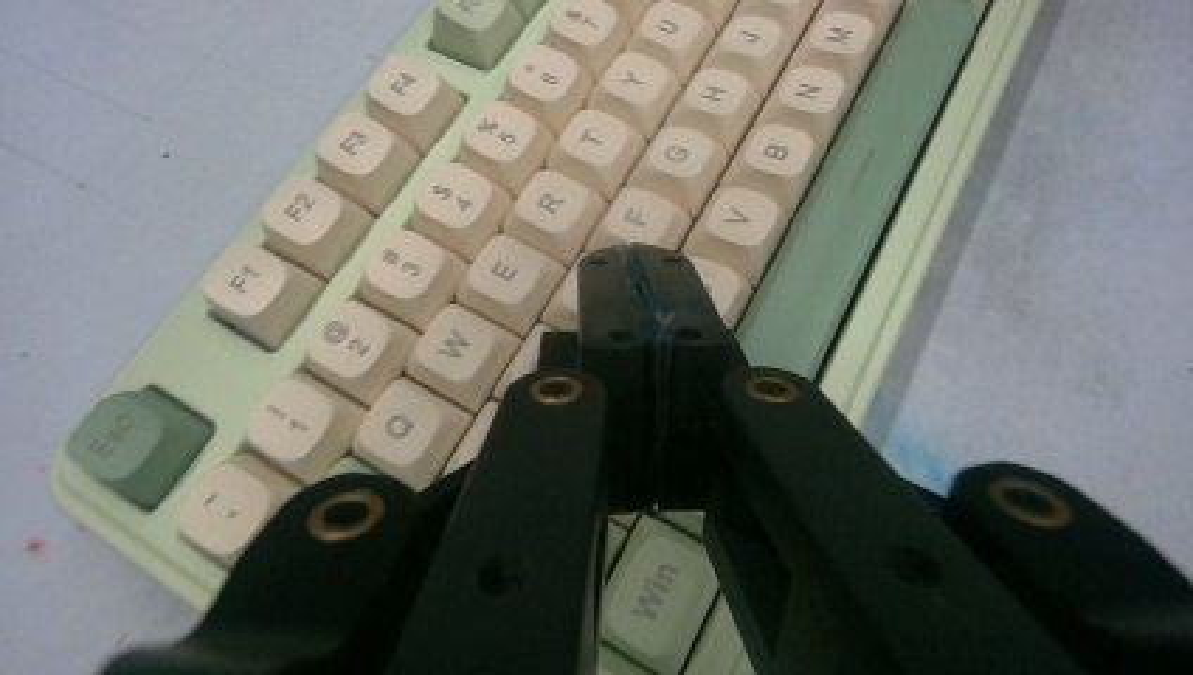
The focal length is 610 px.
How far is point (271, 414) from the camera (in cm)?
11.6
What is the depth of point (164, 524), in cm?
11.7
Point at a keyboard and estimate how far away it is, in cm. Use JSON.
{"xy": [423, 240], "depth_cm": 12.8}
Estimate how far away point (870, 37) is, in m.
0.142
